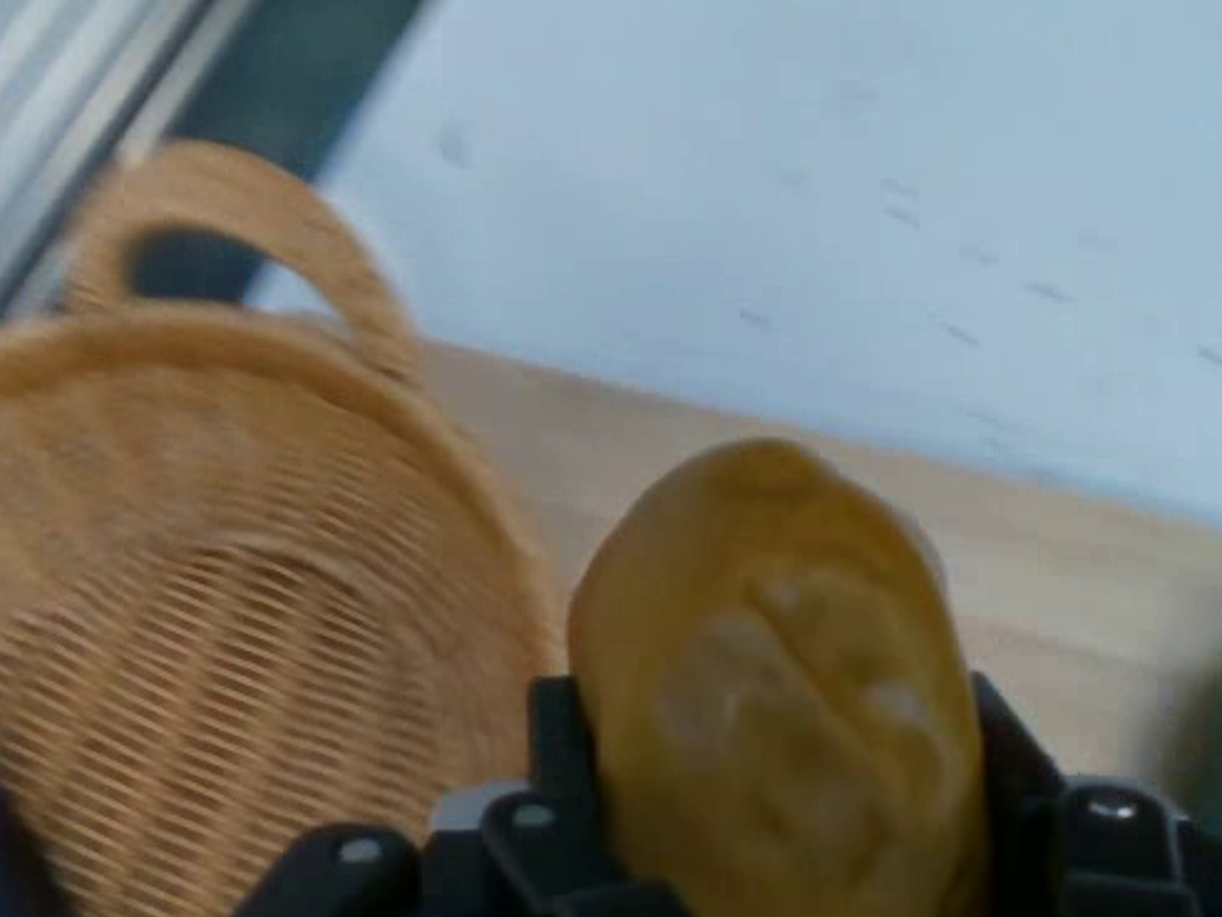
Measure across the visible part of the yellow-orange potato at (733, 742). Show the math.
Real size: about 3.9 cm
Opposite edges: (599, 777), (970, 683)
Size in pixels = sqrt((970 - 599)^2 + (777 - 683)^2) = 383 px
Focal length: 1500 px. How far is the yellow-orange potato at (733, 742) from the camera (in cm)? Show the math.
Distance = focal length * real size / size in pixels = 1500 * 3.9 / 383 = 15.3 cm
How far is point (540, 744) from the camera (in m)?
0.16
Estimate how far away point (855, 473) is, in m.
0.46
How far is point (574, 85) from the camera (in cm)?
56.5
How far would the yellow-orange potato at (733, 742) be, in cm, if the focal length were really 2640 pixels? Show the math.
Distance = focal length * real size / size in pixels = 2640 * 3.9 / 383 = 26.9 cm
